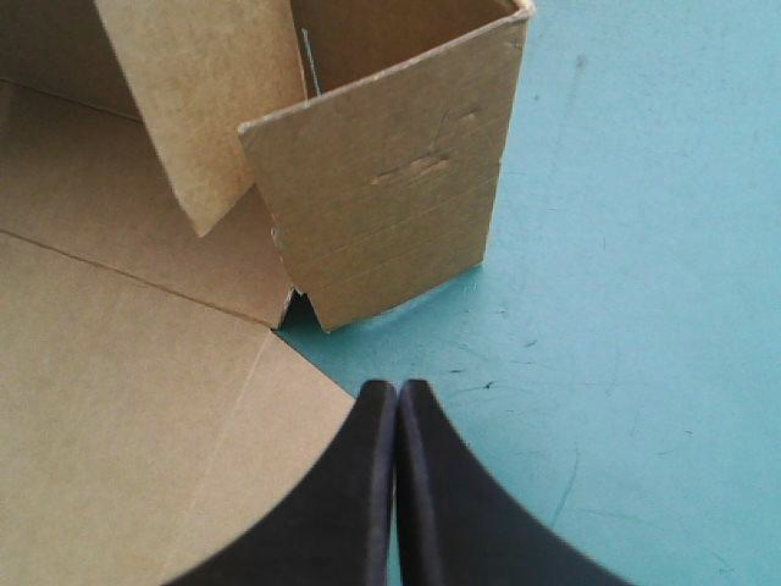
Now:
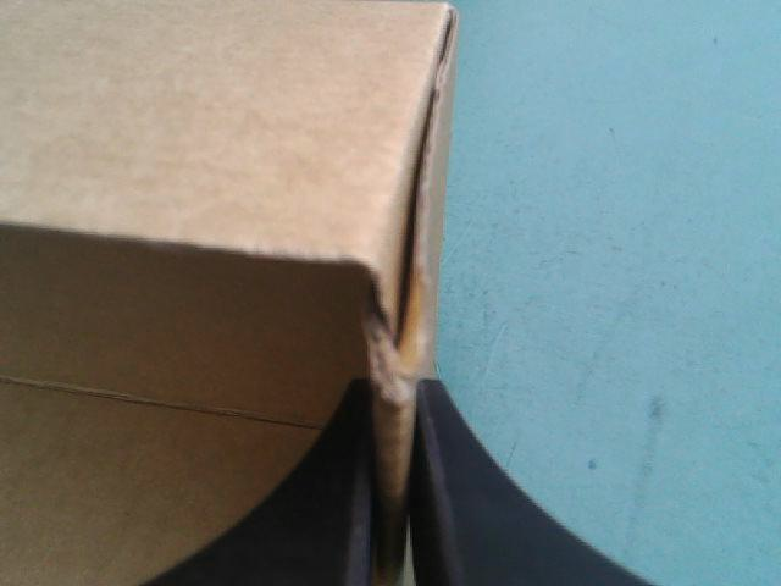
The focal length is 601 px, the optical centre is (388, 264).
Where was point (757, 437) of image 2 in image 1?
[646, 71]
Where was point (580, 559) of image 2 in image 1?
on the gripper
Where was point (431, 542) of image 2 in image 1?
on the gripper
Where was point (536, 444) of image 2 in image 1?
hidden
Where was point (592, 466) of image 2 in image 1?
[537, 98]
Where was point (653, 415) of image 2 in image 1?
[578, 66]
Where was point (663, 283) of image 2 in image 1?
out of view
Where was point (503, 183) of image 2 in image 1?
out of view
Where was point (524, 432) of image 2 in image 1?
hidden
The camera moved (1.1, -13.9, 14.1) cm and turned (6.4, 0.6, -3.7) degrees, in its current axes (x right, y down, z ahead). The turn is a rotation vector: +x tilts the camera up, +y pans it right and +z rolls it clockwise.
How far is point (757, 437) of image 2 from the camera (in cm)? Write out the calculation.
Same point in image 1: (646, 71)
Lens distortion: small
With the camera's turn undone = (646, 71) rotated by (-6.4, -0.6, 3.7) degrees = (641, 160)
Parallax in y = 160 - 437 = -277 px
Pixels from centre = 160 - 264 = -104 px
Depth = (focal length · move down - pixels from centre · move ahead) / parallax = (601 · (-13.9) - (-104) · 14.1) / (-277) = (-8353.9 - (-1466.4)) / (-277) = -6887.5 / (-277) = 24.9 cm
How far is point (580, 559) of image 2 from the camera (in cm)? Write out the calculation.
Same point in image 1: it moves with the camera, so can't triangulate
Depth by eye ≈ 6.5 cm
